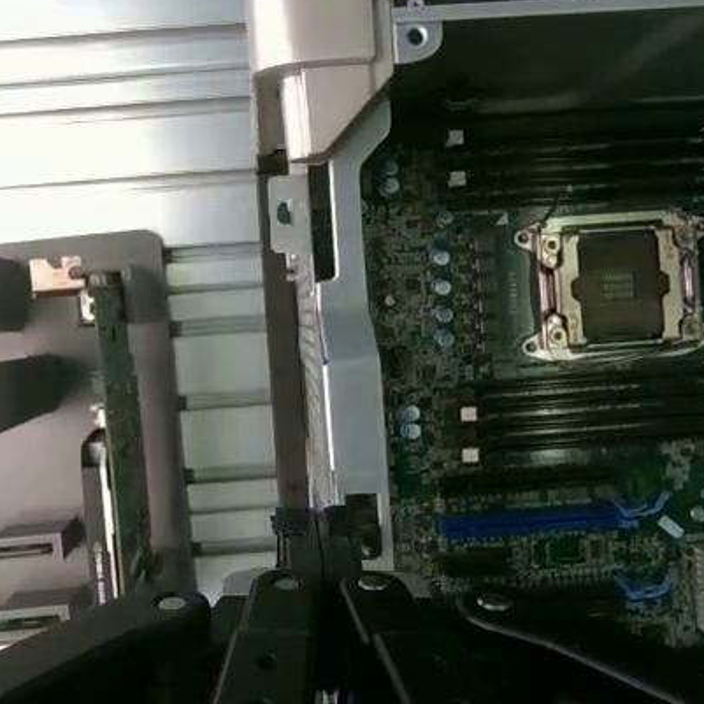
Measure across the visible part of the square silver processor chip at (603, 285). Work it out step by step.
Real size ≈ 8.3 cm
Edges: (538, 290), (697, 278)
Size in the image = √((697 − 538)² + (290 − 278)²) = 159 px
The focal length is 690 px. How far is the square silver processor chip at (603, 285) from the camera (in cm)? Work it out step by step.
Depth = focal length × real size / size in the image = 690 × 8.3 / 159 = 36.0 cm
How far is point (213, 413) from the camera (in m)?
0.371
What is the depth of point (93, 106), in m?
0.373
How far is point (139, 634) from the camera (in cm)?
9.0
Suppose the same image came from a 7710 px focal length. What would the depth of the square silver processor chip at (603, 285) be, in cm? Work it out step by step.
Depth = focal length × real size / size in the image = 7710 × 8.3 / 159 = 402.5 cm
